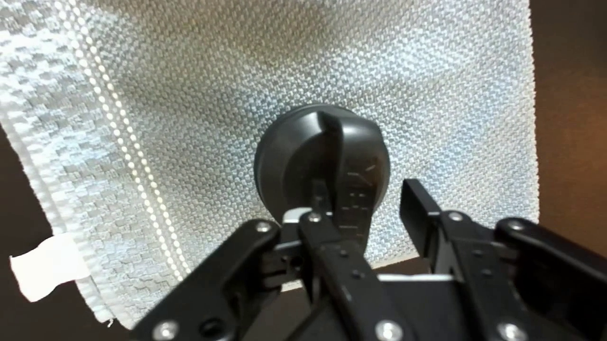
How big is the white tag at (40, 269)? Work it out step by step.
Actual size: about 4.4 cm
Edges: (17, 281), (78, 252)
Size in the image = sqrt((78 - 17)^2 + (281 - 252)^2) = 68 px
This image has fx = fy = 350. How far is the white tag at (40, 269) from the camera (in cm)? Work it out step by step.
Distance from the camera = focal length * actual size / size in the image = 350 * 4.4 / 68 = 22.6 cm
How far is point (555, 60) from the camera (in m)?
0.234
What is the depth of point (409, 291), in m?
0.092
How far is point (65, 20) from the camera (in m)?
0.204
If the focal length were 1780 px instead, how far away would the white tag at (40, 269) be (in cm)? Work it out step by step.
Distance from the camera = focal length * actual size / size in the image = 1780 * 4.4 / 68 = 115.2 cm
